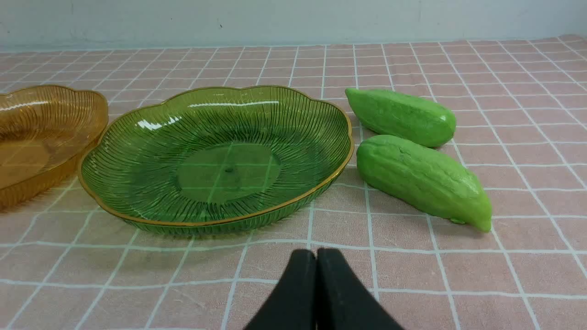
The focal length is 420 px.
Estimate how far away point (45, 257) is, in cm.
32.7
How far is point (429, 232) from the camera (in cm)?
33.2
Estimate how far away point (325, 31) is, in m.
0.738
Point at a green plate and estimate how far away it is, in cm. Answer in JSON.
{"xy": [119, 165], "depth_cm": 39.9}
